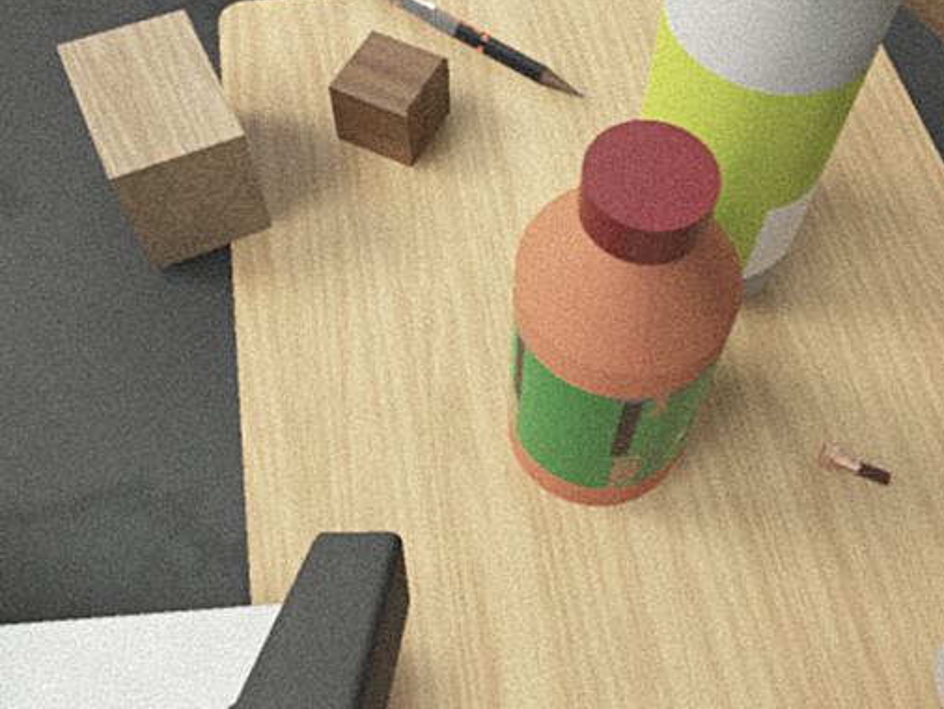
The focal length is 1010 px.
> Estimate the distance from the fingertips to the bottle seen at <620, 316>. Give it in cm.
10.8cm
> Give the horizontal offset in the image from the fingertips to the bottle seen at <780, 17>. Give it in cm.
right 3.3cm
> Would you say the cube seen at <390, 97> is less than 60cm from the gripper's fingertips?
yes
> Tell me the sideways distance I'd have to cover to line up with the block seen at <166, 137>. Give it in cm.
left 14.1cm
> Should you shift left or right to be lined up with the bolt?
right
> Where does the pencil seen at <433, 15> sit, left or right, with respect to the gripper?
left
